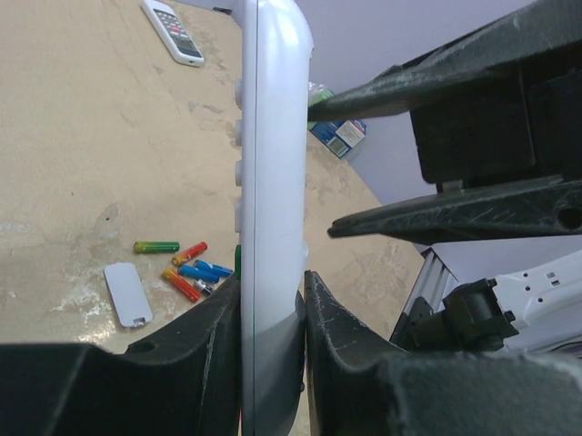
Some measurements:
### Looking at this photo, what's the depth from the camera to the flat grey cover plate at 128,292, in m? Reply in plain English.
The distance from the camera to the flat grey cover plate at 128,292 is 0.307 metres.

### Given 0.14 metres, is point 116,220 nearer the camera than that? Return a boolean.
False

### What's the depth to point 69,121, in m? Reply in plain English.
The z-distance from the camera to point 69,121 is 0.367 metres.

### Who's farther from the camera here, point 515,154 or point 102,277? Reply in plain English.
Comparing point 102,277 and point 515,154, the more distant object is point 102,277.

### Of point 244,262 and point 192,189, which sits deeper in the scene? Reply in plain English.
Of point 244,262 and point 192,189, the one with the larger depth is point 192,189.

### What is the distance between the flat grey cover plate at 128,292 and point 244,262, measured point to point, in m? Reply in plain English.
The estimated distance from point 244,262 to the flat grey cover plate at 128,292 is 0.253 metres.

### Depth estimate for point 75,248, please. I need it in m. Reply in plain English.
As far as I can tell, point 75,248 is 0.301 metres from the camera.

